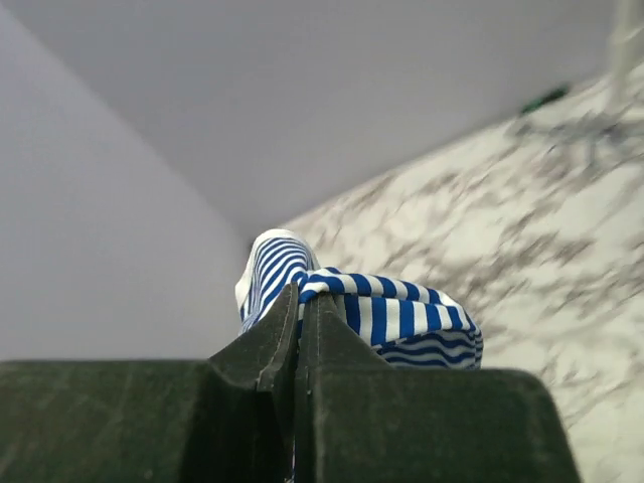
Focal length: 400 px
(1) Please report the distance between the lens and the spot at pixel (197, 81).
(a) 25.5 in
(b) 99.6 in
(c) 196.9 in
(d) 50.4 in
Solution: a
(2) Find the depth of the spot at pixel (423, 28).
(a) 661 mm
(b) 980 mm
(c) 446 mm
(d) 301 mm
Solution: a
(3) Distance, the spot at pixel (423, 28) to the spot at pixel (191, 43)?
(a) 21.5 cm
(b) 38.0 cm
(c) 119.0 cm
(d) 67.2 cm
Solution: b
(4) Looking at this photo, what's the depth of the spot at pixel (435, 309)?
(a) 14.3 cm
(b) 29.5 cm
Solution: a
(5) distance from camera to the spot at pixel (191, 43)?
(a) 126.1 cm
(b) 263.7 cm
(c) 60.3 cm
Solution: c
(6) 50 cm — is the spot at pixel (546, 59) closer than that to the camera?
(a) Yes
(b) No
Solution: b
